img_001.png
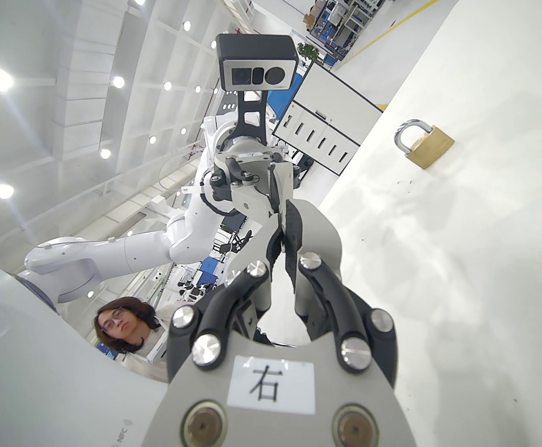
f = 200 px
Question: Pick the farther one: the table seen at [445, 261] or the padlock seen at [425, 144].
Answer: padlock

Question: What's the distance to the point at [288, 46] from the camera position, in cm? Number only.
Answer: 18.6

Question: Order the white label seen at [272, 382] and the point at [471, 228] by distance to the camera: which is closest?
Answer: white label seen at [272, 382]

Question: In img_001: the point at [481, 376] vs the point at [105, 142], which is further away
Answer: point at [105, 142]

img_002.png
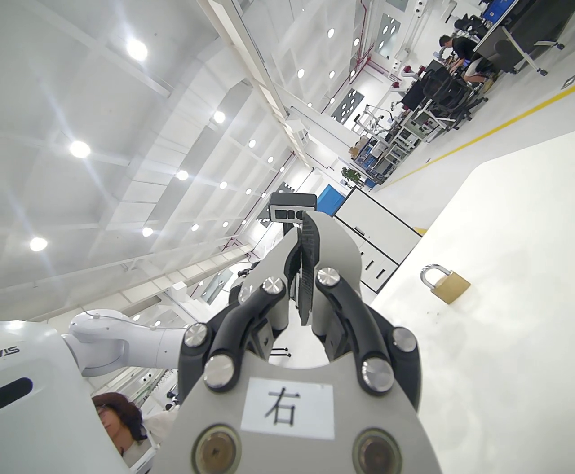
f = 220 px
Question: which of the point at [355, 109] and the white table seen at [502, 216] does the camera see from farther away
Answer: point at [355, 109]

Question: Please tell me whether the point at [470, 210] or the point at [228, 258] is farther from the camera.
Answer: point at [228, 258]

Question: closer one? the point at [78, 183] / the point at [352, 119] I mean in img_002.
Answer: point at [78, 183]

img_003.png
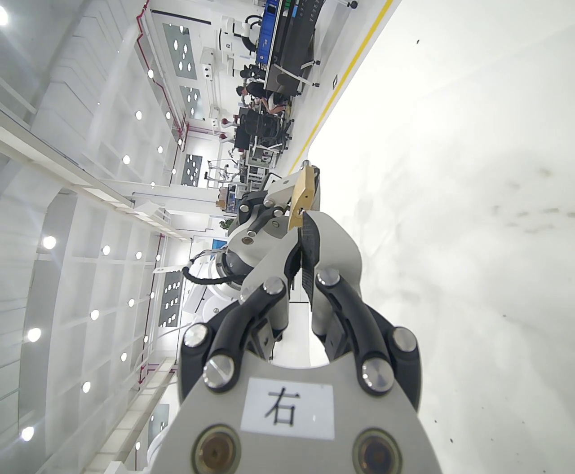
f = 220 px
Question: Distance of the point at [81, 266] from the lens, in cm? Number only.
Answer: 325.8

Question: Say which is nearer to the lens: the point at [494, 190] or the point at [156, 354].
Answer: point at [494, 190]

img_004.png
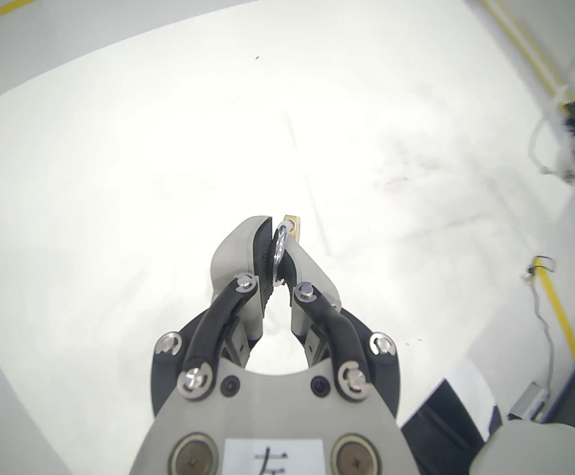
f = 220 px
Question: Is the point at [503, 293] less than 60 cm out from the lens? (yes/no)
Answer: yes

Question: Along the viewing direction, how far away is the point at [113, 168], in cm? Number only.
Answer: 22.1

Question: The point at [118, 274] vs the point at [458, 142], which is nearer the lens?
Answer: point at [118, 274]

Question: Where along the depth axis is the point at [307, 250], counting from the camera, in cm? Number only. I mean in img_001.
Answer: 10.1

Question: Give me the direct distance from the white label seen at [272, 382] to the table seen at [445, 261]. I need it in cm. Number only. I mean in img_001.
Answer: 20.6

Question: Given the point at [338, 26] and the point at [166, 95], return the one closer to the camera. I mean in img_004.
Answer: point at [166, 95]

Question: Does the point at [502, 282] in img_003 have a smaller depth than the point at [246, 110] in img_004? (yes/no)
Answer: yes

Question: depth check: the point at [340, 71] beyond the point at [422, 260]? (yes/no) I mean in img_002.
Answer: yes

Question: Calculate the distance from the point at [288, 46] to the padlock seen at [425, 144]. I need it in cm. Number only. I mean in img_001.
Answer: 19.7

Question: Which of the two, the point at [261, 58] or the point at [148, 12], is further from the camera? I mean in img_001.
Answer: point at [148, 12]

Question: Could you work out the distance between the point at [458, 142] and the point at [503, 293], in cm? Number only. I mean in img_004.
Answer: 25.4

